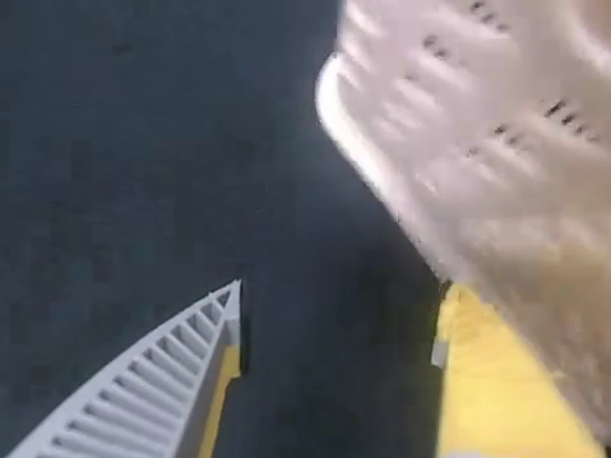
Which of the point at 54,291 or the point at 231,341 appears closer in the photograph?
the point at 231,341

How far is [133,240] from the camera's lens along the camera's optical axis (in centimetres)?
18.1

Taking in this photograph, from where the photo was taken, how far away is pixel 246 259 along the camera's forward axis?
0.582 feet

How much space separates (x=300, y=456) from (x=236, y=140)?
0.097m

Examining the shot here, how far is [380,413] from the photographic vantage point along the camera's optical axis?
0.570 feet

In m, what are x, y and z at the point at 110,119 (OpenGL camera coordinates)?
(-0.062, 0.035, -0.183)

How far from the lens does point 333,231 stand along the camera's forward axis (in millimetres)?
177

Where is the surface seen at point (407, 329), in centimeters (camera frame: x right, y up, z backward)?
(3.1, -3.0, -17.6)

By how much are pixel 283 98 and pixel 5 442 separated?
0.135 metres

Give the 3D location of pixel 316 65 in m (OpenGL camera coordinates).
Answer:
(0.004, 0.051, -0.181)

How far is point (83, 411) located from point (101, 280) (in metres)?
0.095

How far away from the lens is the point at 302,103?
18.0 cm

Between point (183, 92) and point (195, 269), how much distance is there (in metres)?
0.056

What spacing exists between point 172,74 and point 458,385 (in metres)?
0.131

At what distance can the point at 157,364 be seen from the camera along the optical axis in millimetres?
103

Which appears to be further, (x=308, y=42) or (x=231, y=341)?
(x=308, y=42)

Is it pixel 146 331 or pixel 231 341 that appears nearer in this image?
pixel 231 341

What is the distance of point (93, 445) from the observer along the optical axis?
0.085m

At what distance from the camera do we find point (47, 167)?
18.3 centimetres

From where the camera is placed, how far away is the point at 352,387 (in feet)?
0.571
